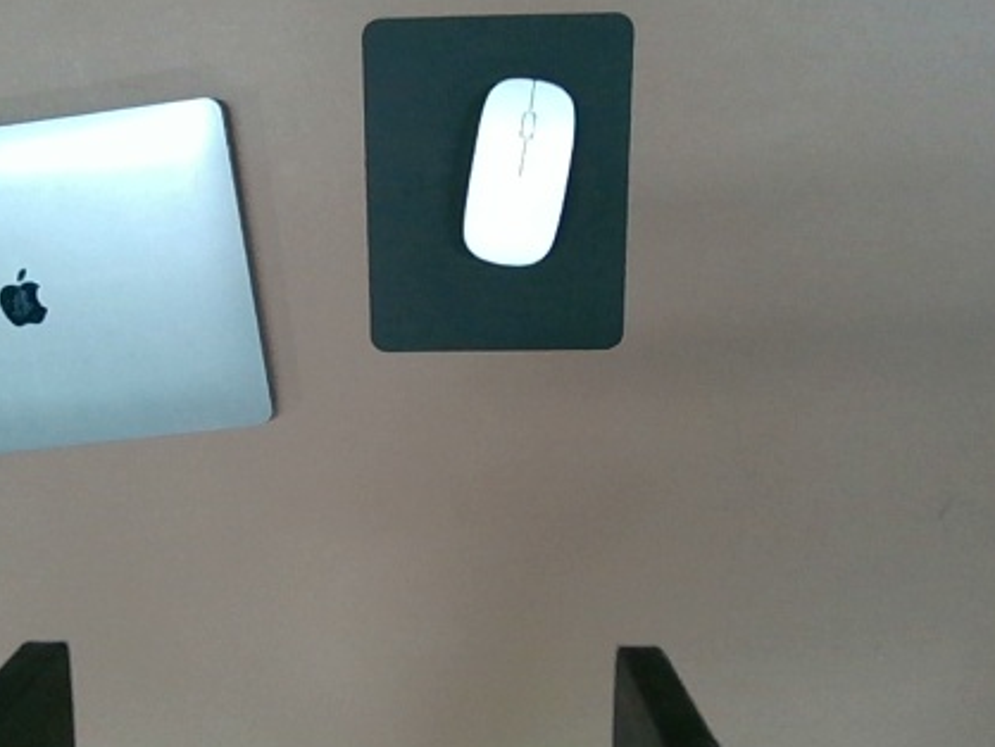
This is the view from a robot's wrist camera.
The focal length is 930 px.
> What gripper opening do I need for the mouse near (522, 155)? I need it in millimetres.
It measures about 59 millimetres.
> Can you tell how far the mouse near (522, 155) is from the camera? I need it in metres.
Its depth is about 0.552 metres.
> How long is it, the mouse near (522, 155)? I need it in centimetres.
I'd guess 11.3 centimetres.
